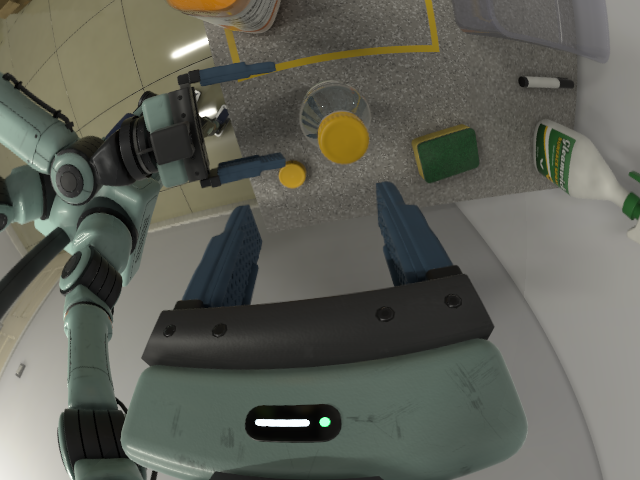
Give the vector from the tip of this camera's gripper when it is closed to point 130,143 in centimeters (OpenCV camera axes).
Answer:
(-17.6, -7.6, 3.9)

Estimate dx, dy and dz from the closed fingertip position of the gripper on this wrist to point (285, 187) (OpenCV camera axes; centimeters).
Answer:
(-5.0, -6.6, 24.5)

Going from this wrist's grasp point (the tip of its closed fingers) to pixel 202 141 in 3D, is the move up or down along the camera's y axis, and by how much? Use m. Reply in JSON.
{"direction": "up", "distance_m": 0.093}

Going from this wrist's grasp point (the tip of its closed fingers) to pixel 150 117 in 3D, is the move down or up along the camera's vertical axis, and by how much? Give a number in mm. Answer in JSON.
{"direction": "up", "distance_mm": 99}

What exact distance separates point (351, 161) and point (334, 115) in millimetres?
30

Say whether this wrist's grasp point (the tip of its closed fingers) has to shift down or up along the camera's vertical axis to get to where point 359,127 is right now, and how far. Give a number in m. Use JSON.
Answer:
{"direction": "up", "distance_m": 0.050}

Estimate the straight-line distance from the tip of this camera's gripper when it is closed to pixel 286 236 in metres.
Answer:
0.927

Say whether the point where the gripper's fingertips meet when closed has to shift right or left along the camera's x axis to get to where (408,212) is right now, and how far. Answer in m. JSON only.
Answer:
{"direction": "right", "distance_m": 0.041}

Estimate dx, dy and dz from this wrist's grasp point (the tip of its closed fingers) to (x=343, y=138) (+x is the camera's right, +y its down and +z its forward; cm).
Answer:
(1.7, -4.4, -0.6)

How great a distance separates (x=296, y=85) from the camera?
1.009ft

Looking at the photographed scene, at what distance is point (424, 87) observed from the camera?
0.999 feet

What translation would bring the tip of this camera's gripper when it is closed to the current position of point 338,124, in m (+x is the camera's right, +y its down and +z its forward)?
(0.013, -0.051, -0.011)

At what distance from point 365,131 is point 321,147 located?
0.091 ft

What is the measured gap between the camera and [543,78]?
256 millimetres

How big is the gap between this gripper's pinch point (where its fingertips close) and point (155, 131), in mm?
167

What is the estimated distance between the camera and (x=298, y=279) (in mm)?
853

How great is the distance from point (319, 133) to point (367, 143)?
0.029 m

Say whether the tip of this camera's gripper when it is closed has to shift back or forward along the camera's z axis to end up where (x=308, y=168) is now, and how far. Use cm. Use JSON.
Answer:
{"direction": "forward", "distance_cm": 22.7}

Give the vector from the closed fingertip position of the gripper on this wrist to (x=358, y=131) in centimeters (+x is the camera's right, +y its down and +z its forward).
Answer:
(2.5, -4.8, -0.9)

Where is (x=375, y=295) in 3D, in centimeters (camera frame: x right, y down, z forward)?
(1.4, 1.4, 6.6)
